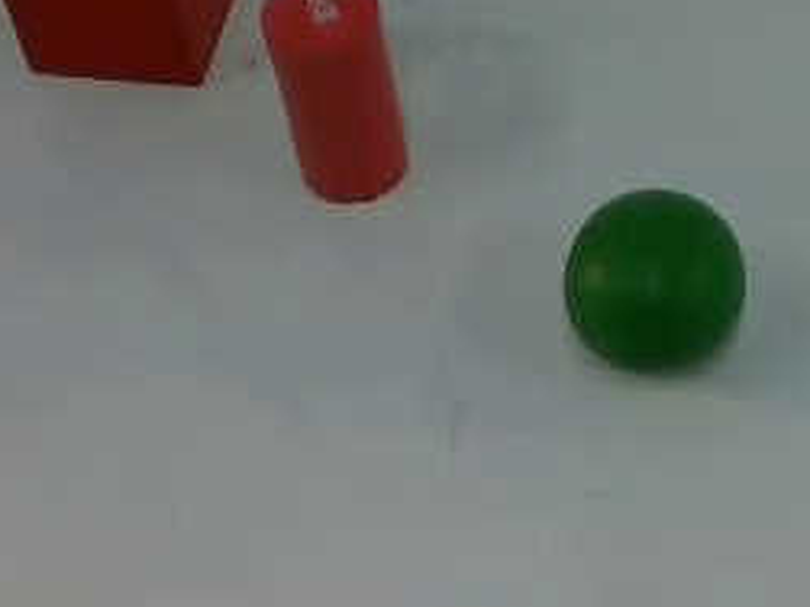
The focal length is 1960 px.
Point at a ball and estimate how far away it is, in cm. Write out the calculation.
Location: (656, 266)
Edge pixels: (655, 188), (655, 369)
Apparent size = 369 - 188 = 181 px
Actual size ≈ 4.2 cm
Depth = focal length * actual size / apparent size = 1960 * 4.2 / 181 = 45.5 cm
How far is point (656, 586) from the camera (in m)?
0.427
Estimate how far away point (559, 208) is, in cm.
49.9
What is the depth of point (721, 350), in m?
0.467
